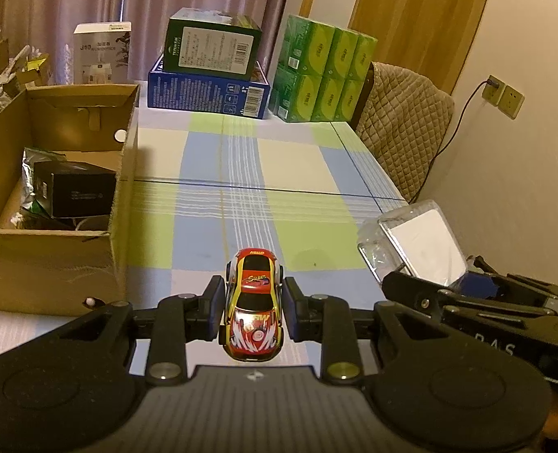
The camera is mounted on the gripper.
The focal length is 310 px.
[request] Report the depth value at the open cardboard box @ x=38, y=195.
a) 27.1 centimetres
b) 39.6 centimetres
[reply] a
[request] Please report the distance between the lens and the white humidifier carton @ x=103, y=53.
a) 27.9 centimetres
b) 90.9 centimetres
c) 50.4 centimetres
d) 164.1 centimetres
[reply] c
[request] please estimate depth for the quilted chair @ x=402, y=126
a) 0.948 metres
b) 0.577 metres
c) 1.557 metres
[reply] a
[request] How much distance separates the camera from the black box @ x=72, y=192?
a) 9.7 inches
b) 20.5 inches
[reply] a
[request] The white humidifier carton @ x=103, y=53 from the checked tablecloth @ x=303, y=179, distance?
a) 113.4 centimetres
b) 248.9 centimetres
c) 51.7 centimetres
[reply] c
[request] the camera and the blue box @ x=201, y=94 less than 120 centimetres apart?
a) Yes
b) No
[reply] a
